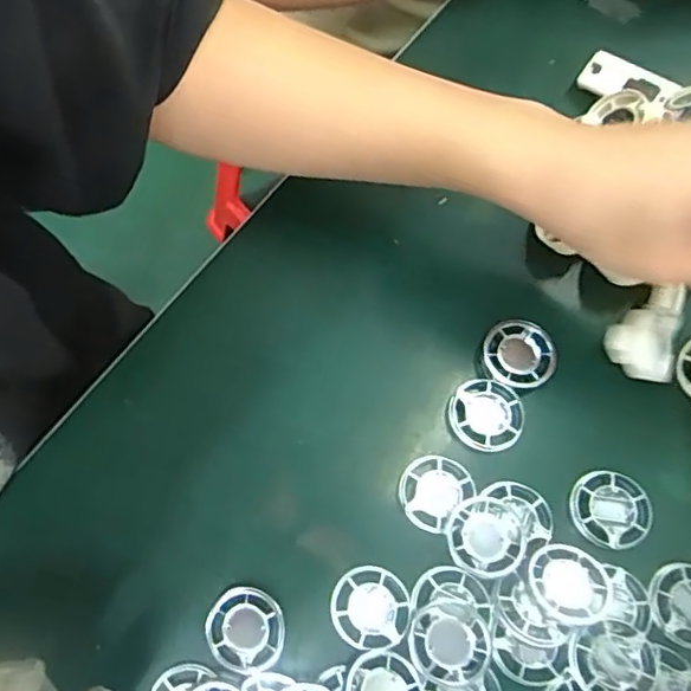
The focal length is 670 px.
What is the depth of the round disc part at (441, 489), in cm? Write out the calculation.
Edge pixels: (458, 462), (409, 520)
Real size ≈ 4.0 cm
Apparent size = √((458 - 409)² + (520 - 462)²) = 76 px
Distance from the camera = focal length × real size / apparent size = 670 × 4.0 / 76 = 35.3 cm
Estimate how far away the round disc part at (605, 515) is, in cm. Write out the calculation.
Edge pixels: (568, 509), (652, 509)
Real size ≈ 4.3 cm
Apparent size = 652 - 568 = 84 px
Distance from the camera = focal length × real size / apparent size = 670 × 4.3 / 84 = 34.3 cm
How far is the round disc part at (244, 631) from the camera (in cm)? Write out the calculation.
Edge pixels: (244, 586), (244, 675)
Real size ≈ 4.4 cm
Apparent size = 675 - 586 = 89 px
Distance from the camera = focal length × real size / apparent size = 670 × 4.4 / 89 = 33.1 cm
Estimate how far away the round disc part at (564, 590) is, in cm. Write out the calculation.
Edge pixels: (529, 584), (611, 584)
Real size ≈ 4.0 cm
Apparent size = 611 - 529 = 82 px
Distance from the camera = focal length × real size / apparent size = 670 × 4.0 / 82 = 32.7 cm
